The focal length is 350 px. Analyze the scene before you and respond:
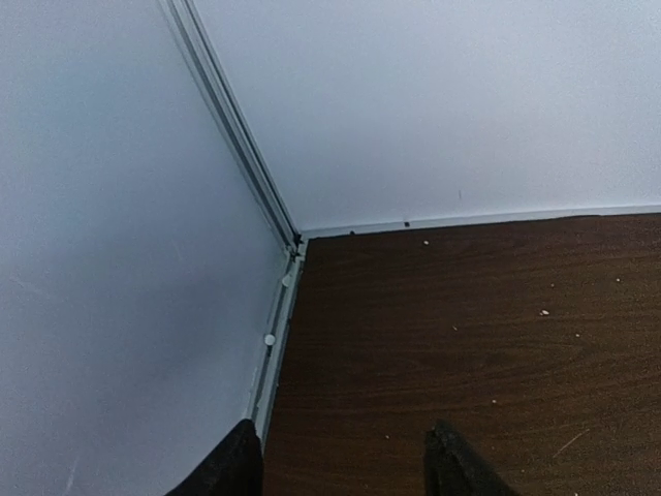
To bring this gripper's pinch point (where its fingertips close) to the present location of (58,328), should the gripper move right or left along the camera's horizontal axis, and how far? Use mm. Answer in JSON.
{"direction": "left", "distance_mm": 217}

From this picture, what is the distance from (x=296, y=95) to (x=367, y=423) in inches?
17.09

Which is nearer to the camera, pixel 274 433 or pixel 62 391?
pixel 62 391

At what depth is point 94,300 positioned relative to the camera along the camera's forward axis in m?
0.243

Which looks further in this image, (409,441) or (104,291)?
(409,441)

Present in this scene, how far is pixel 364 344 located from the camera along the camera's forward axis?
45.5 centimetres

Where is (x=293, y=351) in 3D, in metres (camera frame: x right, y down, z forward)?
(-0.064, 0.131, 0.475)

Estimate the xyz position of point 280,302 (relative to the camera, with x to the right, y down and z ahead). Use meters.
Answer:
(-0.094, 0.070, 0.544)

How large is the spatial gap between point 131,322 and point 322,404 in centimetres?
24.9

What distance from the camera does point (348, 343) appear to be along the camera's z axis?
46.2cm

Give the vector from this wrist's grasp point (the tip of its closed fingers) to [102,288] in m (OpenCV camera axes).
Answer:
(-0.206, -0.027, 0.160)

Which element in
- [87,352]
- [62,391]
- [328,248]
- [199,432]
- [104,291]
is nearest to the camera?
[62,391]

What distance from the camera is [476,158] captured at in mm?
479

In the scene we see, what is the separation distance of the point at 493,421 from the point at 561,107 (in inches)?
16.57

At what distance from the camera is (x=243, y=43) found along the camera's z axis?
1.276ft

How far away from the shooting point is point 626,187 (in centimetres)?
45.1

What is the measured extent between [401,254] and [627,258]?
0.371 meters

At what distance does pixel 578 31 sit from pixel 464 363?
1.484ft

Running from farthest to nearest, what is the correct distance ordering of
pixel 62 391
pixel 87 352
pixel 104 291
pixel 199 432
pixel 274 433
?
pixel 274 433, pixel 199 432, pixel 104 291, pixel 87 352, pixel 62 391

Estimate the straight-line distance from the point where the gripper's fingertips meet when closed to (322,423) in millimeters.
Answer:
337

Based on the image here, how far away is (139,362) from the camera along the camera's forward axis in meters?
0.285

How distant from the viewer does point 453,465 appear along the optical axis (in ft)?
0.222

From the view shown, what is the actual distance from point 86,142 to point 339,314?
386 mm

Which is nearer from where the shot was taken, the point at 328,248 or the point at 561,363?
the point at 561,363

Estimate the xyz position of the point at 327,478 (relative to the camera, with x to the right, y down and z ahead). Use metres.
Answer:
(-0.014, 0.253, 0.346)

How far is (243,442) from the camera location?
80 mm

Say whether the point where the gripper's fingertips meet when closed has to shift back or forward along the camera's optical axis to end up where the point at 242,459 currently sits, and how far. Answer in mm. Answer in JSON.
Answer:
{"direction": "back", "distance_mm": 17}
